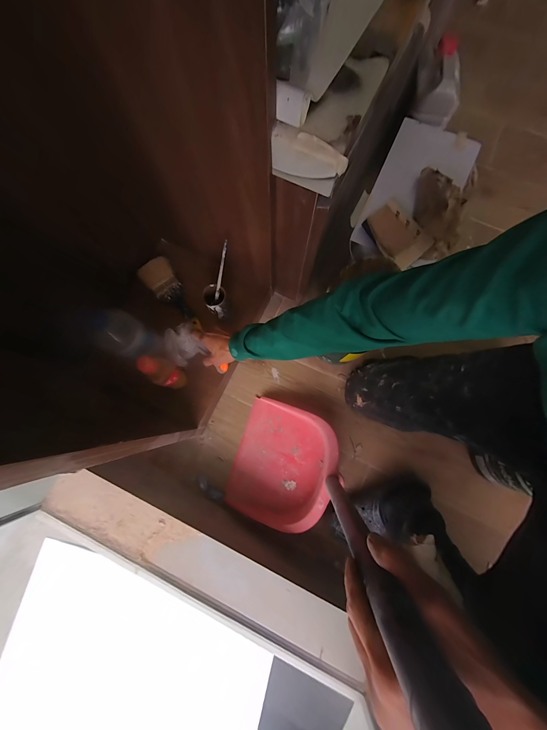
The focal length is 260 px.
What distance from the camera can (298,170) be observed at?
0.35 m

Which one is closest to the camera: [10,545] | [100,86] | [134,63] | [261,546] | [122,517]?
[134,63]

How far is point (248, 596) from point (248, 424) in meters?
0.34

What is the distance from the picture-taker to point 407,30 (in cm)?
37.0

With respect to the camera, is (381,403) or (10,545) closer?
(381,403)

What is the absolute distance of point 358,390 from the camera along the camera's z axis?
0.60 m

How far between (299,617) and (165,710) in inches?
29.82

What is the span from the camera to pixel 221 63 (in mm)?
270

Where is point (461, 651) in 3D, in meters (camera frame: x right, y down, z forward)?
(0.113, 0.173, 0.157)

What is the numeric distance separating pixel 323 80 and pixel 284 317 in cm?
31.0

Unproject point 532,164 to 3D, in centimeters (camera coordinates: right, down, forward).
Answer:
(82.0, -63.3, 82.7)

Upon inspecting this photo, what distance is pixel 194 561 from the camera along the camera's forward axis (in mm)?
486

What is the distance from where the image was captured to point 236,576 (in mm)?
481

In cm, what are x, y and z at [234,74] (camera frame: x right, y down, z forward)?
(-4.1, -30.4, 27.3)

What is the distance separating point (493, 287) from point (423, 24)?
0.54 m

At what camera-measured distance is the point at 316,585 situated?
0.51 m

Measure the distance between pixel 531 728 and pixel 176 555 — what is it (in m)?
0.50

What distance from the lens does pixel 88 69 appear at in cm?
33.2

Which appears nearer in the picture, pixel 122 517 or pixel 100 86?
pixel 100 86

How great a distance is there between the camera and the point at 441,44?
2.073ft

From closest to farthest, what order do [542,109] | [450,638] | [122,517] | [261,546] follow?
[450,638], [122,517], [261,546], [542,109]

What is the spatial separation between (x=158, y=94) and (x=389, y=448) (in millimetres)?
799
